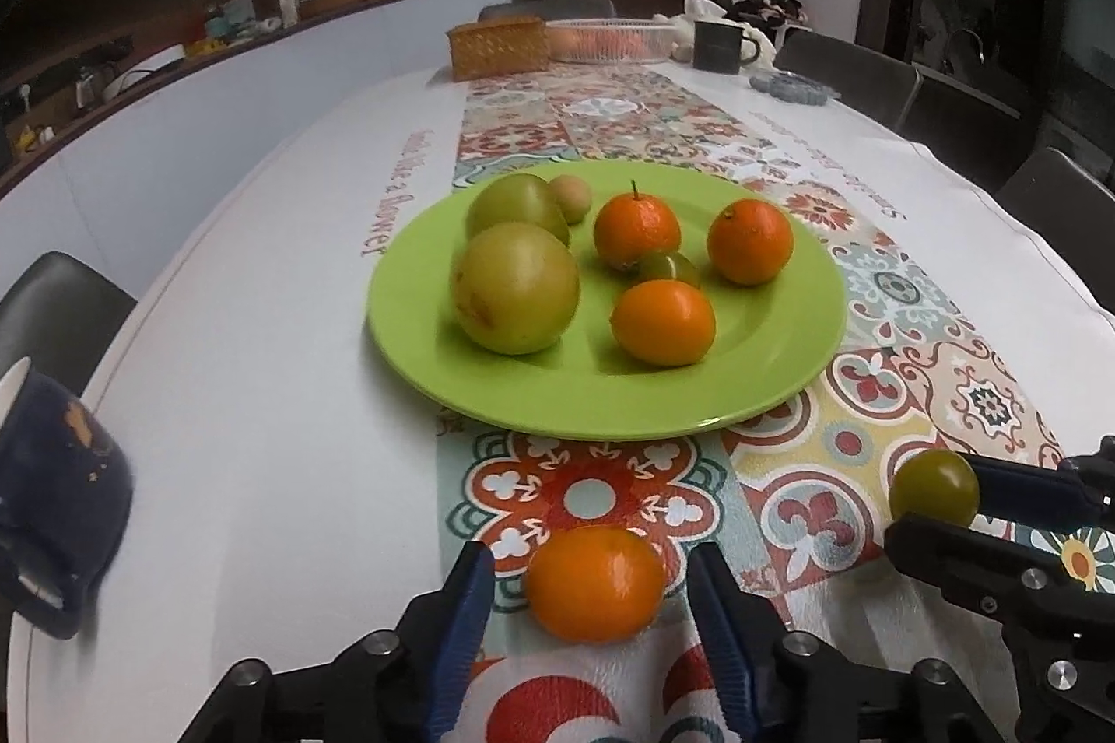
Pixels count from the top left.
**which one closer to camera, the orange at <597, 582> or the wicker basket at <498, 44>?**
orange

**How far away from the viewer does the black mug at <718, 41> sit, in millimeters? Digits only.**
584

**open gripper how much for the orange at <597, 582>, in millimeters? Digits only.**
35

